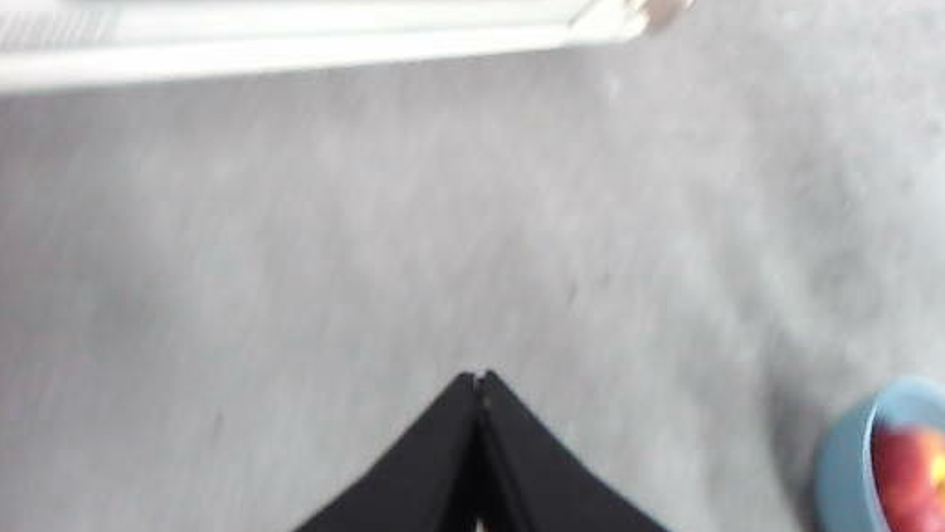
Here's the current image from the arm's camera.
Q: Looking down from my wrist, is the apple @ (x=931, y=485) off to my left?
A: no
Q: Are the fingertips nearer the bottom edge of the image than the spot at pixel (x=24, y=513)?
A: no
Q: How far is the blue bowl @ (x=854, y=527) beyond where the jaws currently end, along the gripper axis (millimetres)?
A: 232 millimetres
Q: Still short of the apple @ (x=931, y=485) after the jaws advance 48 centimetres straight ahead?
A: no
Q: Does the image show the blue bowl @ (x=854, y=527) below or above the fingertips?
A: below
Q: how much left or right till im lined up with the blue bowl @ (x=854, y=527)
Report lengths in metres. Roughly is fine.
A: 0.19 metres right
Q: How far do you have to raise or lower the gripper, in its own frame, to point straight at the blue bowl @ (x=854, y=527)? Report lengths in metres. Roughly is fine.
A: 0.21 metres down
